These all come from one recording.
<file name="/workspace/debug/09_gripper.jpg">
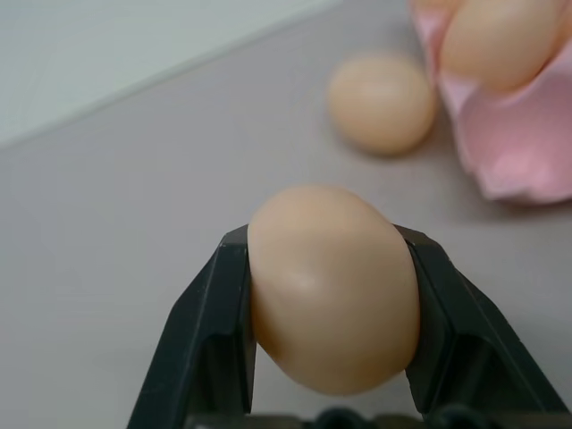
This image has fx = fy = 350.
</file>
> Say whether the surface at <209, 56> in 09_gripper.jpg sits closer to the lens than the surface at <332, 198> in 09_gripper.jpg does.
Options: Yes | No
No
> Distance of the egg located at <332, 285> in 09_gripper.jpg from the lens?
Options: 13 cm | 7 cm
7 cm
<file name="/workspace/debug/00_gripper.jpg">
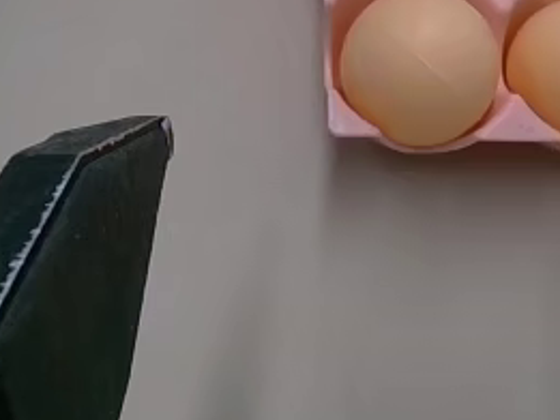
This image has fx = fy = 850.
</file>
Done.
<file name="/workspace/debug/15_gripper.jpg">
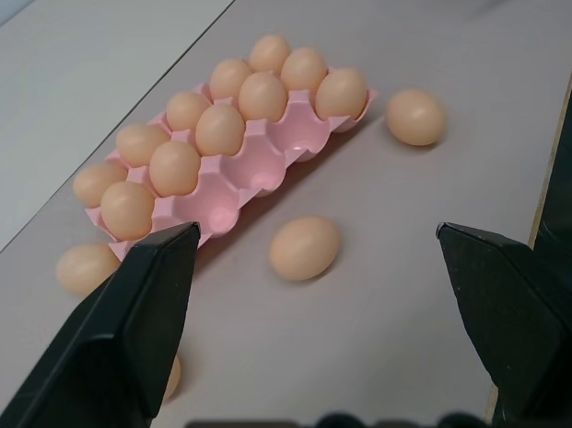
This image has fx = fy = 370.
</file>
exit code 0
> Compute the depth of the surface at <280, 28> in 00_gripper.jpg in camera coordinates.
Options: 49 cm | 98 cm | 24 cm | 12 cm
24 cm
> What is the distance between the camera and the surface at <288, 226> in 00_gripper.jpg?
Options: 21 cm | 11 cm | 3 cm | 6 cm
21 cm
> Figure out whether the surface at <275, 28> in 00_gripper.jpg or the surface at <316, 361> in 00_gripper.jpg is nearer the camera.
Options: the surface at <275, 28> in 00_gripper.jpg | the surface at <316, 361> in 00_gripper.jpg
the surface at <316, 361> in 00_gripper.jpg
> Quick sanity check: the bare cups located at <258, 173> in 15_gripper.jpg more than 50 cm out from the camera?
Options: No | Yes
No
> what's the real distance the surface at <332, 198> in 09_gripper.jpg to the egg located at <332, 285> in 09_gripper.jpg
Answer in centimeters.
2 cm.
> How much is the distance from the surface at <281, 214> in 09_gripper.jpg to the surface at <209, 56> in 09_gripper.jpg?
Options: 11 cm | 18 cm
18 cm
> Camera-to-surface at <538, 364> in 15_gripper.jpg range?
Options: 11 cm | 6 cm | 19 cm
6 cm
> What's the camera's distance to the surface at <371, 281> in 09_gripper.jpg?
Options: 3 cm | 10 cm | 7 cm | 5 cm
7 cm
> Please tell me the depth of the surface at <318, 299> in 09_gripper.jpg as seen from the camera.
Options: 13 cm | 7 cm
7 cm
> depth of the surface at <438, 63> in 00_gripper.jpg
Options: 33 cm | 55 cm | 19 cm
19 cm
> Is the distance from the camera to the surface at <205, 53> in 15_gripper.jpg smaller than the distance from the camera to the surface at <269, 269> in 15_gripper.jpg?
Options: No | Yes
No
